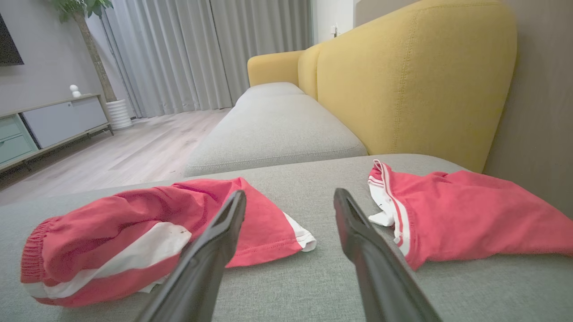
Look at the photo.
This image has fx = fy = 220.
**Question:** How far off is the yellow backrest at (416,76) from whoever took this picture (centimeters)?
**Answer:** About 50.4 centimeters

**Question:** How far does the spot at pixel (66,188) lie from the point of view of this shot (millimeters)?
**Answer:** About 1417 millimeters

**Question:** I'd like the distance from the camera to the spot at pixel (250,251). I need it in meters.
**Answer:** About 0.225 meters

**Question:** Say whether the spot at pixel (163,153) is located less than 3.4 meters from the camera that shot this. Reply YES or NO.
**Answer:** YES

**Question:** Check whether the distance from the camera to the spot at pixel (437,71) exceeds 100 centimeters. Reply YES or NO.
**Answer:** NO

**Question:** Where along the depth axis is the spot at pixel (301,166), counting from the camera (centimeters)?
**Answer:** About 44.8 centimeters

